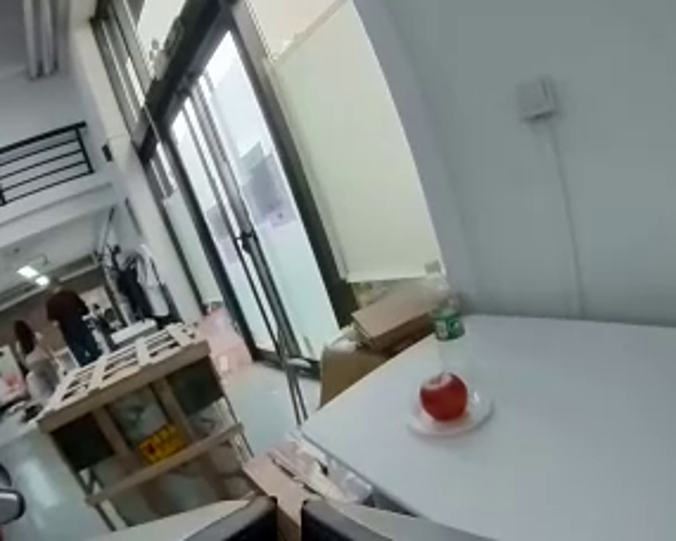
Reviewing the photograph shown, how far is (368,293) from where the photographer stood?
1988 millimetres

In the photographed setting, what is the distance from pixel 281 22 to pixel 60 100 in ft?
14.536

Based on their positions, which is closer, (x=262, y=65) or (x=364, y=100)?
(x=364, y=100)

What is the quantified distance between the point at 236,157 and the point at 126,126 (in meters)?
2.465

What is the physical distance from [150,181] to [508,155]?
4.049 metres

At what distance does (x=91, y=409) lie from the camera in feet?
2.720

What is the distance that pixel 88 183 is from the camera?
4103mm

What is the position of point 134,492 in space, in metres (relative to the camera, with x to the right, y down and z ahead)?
(-0.640, 0.698, 0.886)

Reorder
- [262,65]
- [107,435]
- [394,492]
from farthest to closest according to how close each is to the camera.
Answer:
[262,65] > [107,435] > [394,492]

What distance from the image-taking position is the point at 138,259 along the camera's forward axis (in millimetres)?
3736

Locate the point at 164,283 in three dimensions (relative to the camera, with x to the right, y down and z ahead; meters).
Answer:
(-1.998, 0.116, 3.851)

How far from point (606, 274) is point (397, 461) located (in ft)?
2.144

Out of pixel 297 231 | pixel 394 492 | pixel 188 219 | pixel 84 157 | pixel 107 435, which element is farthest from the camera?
pixel 84 157

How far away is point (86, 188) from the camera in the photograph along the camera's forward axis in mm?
4078

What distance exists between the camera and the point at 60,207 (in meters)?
3.868

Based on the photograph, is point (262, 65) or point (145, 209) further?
point (145, 209)

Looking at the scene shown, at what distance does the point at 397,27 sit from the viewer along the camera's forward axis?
92.7 cm

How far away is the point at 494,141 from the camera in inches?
34.13

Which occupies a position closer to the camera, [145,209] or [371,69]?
[371,69]

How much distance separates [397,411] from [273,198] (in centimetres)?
181.3

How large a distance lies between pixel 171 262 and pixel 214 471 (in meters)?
3.384

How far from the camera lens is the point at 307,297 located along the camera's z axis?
239.5cm

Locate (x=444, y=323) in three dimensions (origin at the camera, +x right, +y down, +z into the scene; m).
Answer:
(0.219, 0.105, 0.722)
